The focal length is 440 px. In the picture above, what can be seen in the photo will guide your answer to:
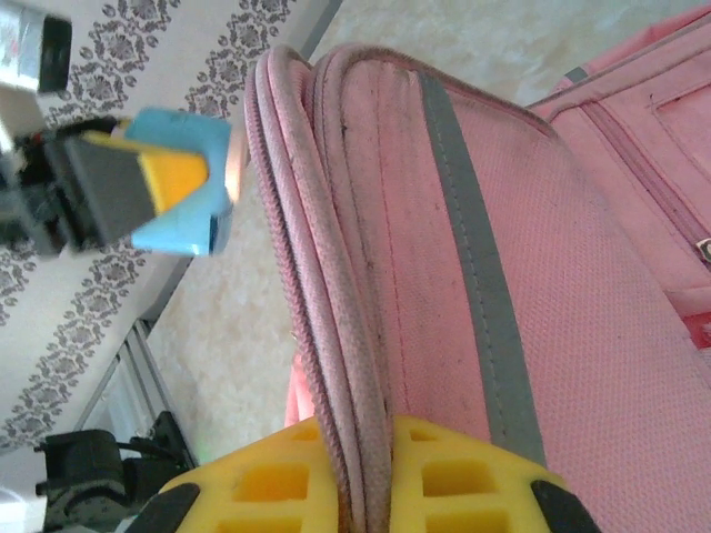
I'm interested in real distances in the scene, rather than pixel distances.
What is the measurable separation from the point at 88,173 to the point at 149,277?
0.52 meters

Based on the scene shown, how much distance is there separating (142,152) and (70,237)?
0.07 metres

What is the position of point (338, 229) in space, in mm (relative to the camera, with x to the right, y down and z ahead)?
(-3, -7, 77)

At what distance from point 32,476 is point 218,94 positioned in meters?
0.53

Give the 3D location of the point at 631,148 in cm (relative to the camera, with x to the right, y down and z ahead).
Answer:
(16.2, -7.0, 25.4)

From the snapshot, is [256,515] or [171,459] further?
[171,459]

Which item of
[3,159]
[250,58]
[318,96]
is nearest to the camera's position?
[318,96]

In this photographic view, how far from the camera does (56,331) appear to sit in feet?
2.18

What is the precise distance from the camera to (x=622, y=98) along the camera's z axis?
0.873 feet

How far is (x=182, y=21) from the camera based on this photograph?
0.59 metres

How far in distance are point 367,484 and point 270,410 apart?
421 mm

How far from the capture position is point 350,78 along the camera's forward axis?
0.12 m

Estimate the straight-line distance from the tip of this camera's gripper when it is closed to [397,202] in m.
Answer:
0.06

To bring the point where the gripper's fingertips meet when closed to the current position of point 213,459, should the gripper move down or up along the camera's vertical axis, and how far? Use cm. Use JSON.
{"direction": "down", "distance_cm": 18.5}

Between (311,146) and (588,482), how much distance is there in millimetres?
136

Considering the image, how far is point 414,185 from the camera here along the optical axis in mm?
135

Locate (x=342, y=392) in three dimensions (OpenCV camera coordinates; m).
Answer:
(-0.002, 0.020, 0.068)

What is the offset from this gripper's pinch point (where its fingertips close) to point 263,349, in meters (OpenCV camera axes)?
(-0.108, 0.059, 0.404)

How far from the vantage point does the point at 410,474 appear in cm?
6.6

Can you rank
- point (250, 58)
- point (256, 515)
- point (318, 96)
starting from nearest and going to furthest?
point (256, 515) → point (318, 96) → point (250, 58)

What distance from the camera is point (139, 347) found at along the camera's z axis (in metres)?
0.69

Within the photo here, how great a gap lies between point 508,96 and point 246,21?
0.44 m

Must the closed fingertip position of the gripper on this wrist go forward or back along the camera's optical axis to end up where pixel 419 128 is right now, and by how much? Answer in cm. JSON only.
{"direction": "forward", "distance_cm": 5.4}

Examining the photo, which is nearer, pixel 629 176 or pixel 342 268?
pixel 342 268

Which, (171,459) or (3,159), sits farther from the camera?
(171,459)

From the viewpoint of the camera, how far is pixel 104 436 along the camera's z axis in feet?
1.49

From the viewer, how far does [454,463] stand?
0.231 ft
